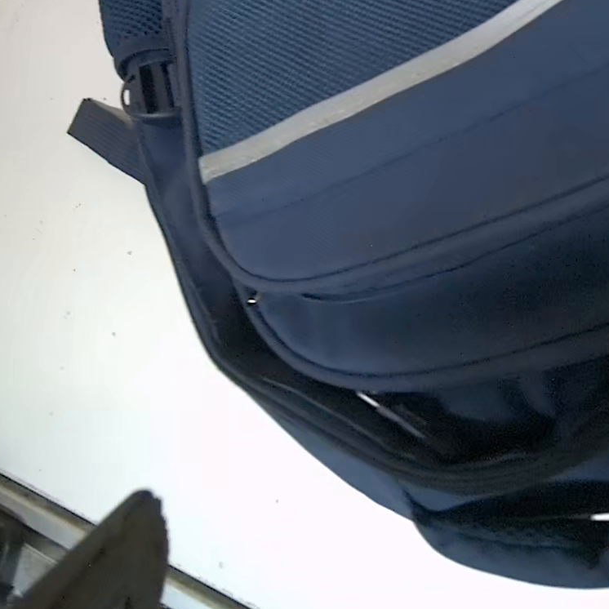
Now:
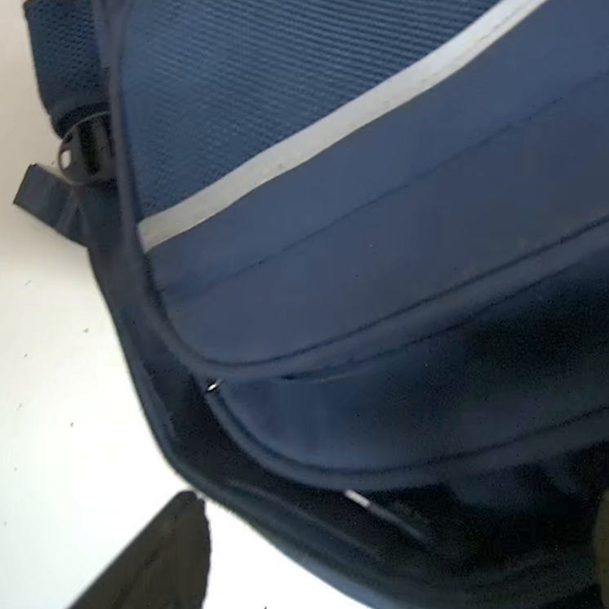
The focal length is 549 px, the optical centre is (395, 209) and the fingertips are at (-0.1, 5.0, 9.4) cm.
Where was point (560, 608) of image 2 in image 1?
[527, 496]
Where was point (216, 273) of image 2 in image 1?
[265, 205]
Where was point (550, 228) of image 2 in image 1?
[546, 188]
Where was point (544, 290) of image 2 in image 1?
[535, 241]
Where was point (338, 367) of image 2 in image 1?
[361, 292]
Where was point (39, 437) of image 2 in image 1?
[85, 341]
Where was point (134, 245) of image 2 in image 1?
[195, 176]
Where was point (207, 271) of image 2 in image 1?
[257, 203]
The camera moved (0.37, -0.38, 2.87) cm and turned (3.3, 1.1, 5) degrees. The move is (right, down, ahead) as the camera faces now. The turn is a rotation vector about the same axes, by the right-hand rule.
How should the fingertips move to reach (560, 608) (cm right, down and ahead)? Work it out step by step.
In image 1: (527, 496)
Lens distortion: small
With the camera's turn undone = (527, 496) rotated by (-3.3, -1.1, -5) degrees = (546, 523)
Shift in y = 523 − 608 = -85 px
Pixels from centre = 523 − 209 = 314 px
Depth = (focal length × move down − pixels from centre × move ahead) / shift = (549 × (-0.38) − 314 × 2.87) / (-85) = (-208.62 − 901.18) / (-85) = -1109.8 / (-85) = 13.1 cm
Right of the camera ≈ 3.9 cm
Down from the camera ≈ 9.0 cm
From the fingertips = (right, down, depth) − fingertips = (3.9, 9.0, 13.1) − (-0.1, 5.0, 9.4) = (4.0, 4.0, 3.7) cm
Between the fingers? no
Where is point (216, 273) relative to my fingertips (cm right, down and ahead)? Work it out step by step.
In image 1: (265, 205)
Lens distortion: small
With the camera's turn undone = (265, 205) rotated by (-3.3, -1.1, -5) degrees = (255, 249)
Shift in x = 255 − 216 = 39 px
Pixels from centre = 255 − 395 = -140 px
Depth = (focal length × move right − pixels from centre × move ahead) / shift = (549 × 0.37 − (-140) × 2.87) / 39 = (203.13 − (-401.8)) / 39 = 604.93 / 39 = 15.5 cm
Right of the camera = (x − centre x) × depth / focal length = (216 − 395) × 15.5 / 549 = -5.1 cm
Down from the camera = (y − centre y) × depth / focal length = (273 − 209) × 15.5 / 549 = 1.8 cm
From the fingertips = (right, down, depth) − fingertips = (-5.1, 1.8, 15.5) − (-0.1, 5.0, 9.4) = (-5.0, -3.2, 6.1) cm
Between the fingers? no
